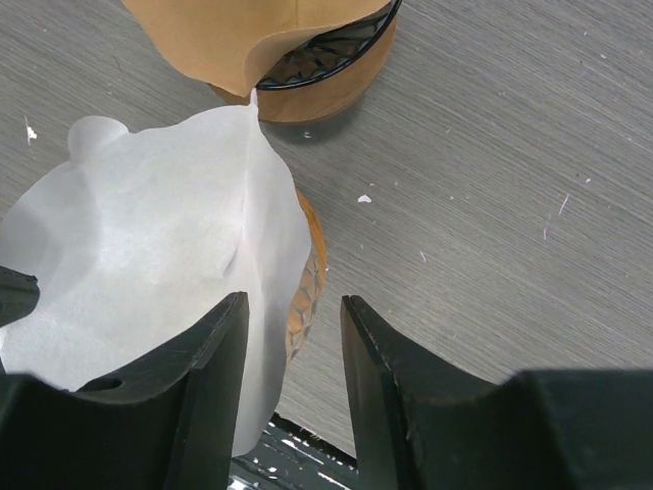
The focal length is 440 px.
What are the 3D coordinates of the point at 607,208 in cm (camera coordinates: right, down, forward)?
(21.7, -2.8, 35.2)

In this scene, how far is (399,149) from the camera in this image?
34.9cm

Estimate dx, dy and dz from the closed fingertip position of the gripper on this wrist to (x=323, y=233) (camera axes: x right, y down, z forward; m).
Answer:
(0.009, -0.029, 0.206)

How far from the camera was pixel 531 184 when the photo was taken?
0.350m

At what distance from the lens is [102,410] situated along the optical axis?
4.3 centimetres

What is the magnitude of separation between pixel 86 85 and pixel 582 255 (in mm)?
418

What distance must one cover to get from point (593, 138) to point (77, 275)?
1.191 feet

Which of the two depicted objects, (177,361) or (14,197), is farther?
(14,197)

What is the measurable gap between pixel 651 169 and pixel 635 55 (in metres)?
0.086

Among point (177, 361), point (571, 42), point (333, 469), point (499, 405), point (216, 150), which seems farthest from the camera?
point (333, 469)

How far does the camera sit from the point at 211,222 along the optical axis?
14.9cm

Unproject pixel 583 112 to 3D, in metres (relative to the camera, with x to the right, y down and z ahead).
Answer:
(0.194, -0.100, 0.344)

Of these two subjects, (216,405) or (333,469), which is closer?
(216,405)

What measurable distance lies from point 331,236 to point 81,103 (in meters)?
0.230

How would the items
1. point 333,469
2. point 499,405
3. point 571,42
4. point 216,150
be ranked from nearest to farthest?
point 499,405 → point 216,150 → point 571,42 → point 333,469

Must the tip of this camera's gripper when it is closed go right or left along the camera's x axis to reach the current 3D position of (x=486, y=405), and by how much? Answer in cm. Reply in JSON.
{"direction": "right", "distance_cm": 2.7}

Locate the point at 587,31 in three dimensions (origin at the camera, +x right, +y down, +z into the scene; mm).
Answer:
(193, -159, 338)

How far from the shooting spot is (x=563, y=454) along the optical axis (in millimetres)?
32

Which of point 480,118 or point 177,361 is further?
point 480,118

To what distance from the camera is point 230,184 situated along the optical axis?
0.483 feet

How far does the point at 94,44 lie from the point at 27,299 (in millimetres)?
301

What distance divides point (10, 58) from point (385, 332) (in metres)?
0.401

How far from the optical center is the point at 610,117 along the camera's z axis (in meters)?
0.344

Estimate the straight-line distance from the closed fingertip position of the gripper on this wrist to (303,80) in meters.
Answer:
0.081

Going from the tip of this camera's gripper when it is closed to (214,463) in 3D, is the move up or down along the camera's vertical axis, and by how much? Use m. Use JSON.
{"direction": "down", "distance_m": 0.026}

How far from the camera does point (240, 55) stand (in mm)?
134

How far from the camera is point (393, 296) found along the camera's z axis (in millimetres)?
361
